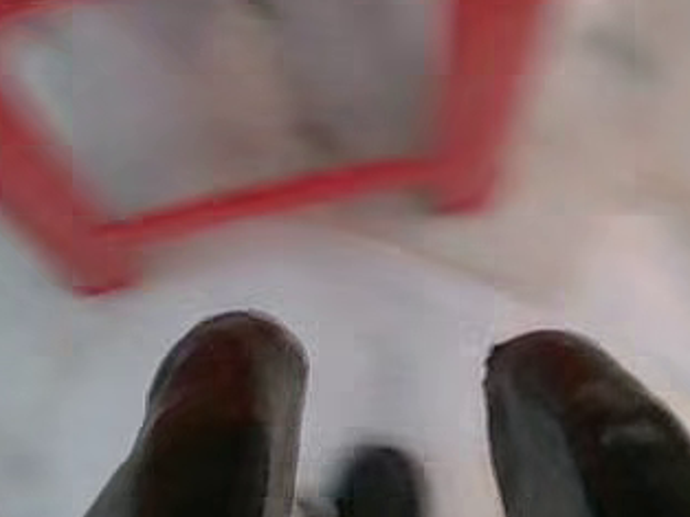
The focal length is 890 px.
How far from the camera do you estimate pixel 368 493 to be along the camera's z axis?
0.59 m

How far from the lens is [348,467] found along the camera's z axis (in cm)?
61.4

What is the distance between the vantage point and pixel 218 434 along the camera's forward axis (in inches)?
2.74

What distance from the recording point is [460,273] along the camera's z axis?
0.63 m

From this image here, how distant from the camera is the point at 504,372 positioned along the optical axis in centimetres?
9.3

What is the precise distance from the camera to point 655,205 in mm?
645

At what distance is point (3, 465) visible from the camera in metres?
0.63

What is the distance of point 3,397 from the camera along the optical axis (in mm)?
633

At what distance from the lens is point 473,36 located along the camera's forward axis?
0.40 m

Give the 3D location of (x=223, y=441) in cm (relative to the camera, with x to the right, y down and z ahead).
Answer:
(-1.0, 1.4, 6.9)

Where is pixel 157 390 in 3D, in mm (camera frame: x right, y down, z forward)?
(-17, 12, 79)

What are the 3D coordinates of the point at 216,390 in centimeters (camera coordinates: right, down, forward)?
(-1.1, 1.1, 7.6)
